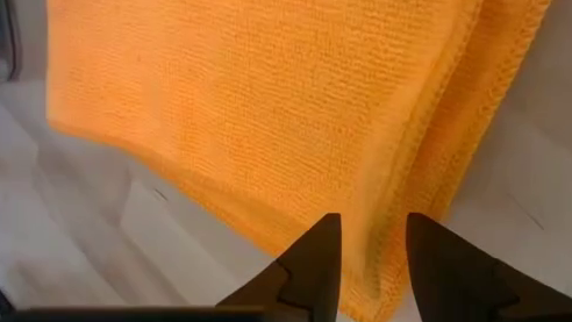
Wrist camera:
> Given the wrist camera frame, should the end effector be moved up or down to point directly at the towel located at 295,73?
up
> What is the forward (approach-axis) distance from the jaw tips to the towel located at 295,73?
approx. 36 millimeters
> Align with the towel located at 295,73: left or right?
left
